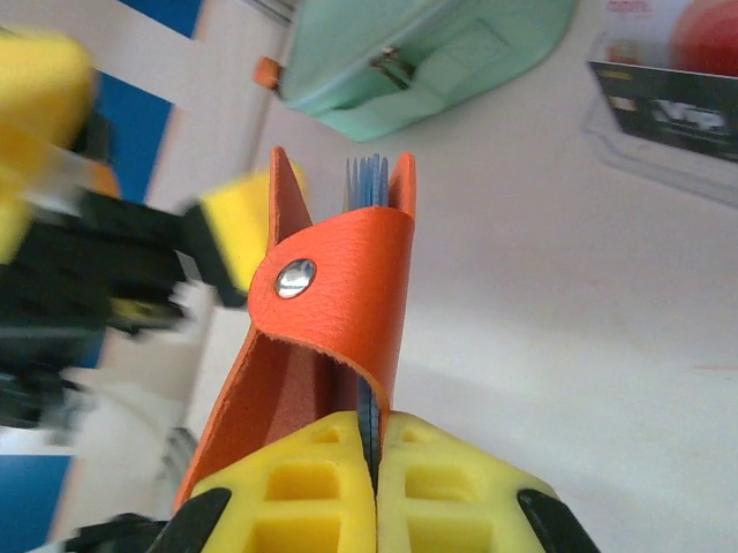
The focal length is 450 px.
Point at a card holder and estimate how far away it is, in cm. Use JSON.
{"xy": [334, 333], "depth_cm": 7.6}
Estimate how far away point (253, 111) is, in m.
0.762
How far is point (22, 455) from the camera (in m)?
0.591
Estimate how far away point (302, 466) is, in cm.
7.2
